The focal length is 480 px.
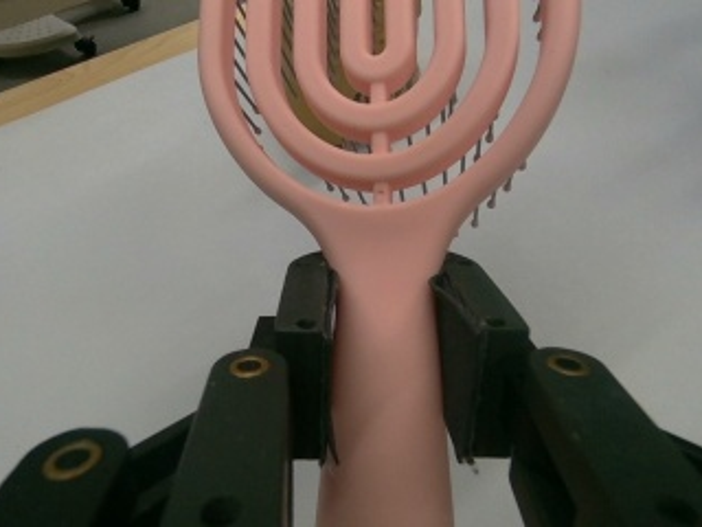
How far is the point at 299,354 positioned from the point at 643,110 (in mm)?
306

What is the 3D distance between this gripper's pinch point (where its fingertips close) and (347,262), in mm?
31

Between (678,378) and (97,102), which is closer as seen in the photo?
(678,378)

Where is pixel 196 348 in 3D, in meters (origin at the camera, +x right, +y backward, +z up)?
(-0.068, -0.205, -0.037)

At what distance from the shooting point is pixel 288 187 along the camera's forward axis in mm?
85

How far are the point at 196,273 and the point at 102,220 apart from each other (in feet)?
0.241

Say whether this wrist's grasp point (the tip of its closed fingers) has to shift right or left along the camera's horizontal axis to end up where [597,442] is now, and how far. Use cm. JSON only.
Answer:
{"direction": "right", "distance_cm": 2.2}

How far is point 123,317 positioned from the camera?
217mm

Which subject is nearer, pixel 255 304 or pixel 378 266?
pixel 378 266

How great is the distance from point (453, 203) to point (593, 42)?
1.095 feet

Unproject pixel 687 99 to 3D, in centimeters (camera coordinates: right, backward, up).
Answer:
(20.3, -29.5, 9.9)

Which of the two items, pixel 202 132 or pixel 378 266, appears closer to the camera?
pixel 378 266

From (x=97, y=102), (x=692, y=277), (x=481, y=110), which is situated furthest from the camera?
(x=97, y=102)

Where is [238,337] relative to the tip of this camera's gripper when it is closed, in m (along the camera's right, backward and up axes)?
(-0.054, -0.094, -0.025)

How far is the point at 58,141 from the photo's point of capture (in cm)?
30.8

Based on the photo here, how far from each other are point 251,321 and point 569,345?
135mm

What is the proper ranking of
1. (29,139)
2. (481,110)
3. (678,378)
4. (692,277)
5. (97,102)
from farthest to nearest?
1. (97,102)
2. (29,139)
3. (692,277)
4. (678,378)
5. (481,110)

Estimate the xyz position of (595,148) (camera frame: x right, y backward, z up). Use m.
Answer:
(0.137, -0.272, 0.065)

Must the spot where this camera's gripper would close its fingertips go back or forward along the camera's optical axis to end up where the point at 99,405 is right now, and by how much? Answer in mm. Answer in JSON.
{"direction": "forward", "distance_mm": 77}

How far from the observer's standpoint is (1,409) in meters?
0.191

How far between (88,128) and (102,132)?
13 mm

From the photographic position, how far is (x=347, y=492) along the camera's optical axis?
0.259ft

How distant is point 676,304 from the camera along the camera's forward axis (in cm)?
20.8

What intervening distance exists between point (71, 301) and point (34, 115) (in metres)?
0.188

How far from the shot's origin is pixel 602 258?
0.737 ft

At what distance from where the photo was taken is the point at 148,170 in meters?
0.284

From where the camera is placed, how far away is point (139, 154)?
293 mm
